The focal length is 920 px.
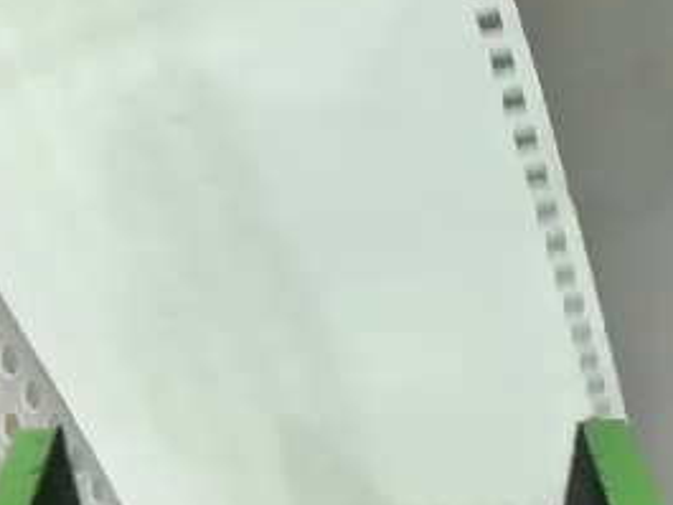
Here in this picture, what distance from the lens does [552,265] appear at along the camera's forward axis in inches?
7.77

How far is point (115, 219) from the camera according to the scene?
0.682 ft

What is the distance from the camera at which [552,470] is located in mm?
232

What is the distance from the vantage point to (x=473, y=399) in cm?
22.2

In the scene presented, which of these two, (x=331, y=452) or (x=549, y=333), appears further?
(x=331, y=452)

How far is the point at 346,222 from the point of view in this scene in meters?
0.199

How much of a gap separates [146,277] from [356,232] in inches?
2.09

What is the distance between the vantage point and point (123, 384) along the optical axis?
0.774 ft

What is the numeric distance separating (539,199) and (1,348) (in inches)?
5.37

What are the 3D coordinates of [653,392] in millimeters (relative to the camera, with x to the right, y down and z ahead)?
(76, 34, 213)

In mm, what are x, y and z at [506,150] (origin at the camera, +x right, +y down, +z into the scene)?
(34, -20, 184)

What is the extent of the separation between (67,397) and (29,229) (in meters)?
0.053

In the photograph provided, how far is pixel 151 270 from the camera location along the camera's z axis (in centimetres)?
21.5

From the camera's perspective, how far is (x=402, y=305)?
0.210 meters

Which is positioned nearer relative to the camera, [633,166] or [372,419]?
[633,166]

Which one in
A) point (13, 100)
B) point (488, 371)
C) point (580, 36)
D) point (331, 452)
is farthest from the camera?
point (331, 452)

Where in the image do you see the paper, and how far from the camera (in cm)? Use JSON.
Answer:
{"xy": [217, 249], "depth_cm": 20.8}

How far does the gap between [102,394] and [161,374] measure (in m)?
0.020
